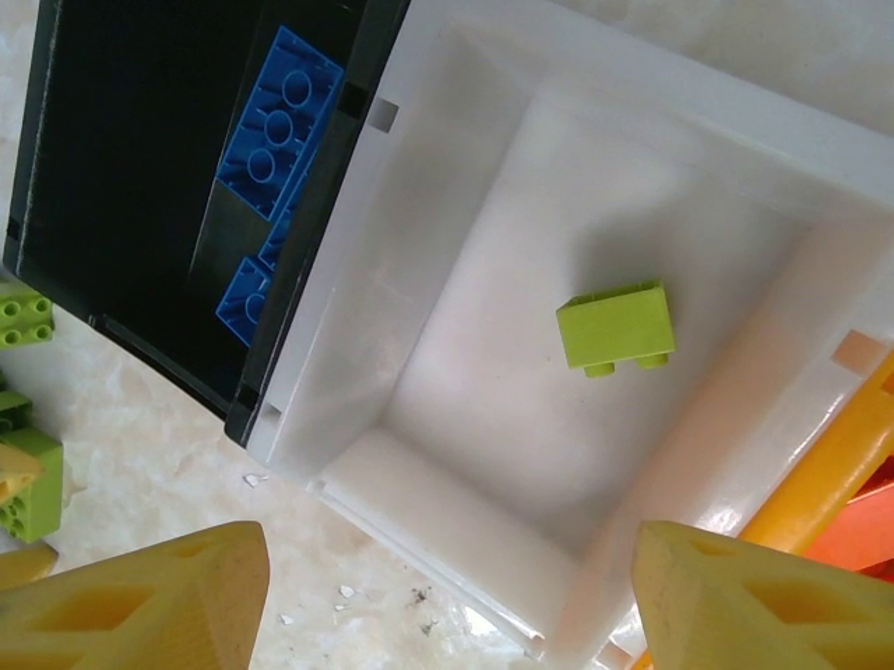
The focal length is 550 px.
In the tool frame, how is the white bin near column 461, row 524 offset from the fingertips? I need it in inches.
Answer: The gripper should go 0.2 inches right, 3.1 inches down and 3.5 inches forward.
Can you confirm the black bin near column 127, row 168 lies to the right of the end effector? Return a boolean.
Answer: false
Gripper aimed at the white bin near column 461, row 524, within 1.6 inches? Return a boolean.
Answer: false
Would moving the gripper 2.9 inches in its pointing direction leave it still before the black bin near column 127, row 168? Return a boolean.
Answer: true
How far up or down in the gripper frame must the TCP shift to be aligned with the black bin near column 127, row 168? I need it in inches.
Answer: I'd say 1.7 inches up.
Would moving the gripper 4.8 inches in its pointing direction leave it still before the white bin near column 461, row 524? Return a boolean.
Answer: false
